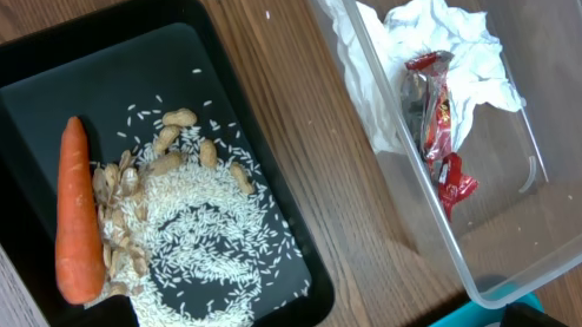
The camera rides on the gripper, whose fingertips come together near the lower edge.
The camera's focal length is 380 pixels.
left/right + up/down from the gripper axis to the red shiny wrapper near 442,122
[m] Right: 0.099 meters, then down: 0.020 meters.
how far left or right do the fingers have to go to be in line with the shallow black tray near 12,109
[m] Left: 0.226 meters.
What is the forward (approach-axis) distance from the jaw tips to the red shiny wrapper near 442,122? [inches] 9.0 inches.
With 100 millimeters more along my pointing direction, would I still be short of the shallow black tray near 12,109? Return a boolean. True
